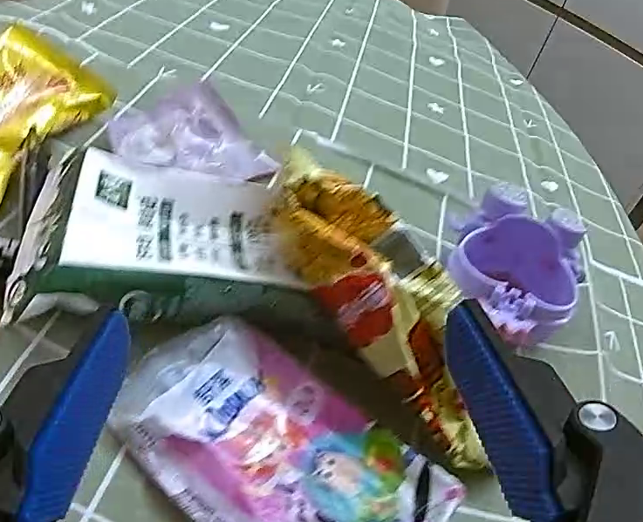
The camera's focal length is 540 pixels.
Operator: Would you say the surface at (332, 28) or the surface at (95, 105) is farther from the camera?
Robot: The surface at (332, 28)
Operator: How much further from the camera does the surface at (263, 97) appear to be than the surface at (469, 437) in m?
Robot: 0.145 metres
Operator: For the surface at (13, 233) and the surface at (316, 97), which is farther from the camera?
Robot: The surface at (316, 97)
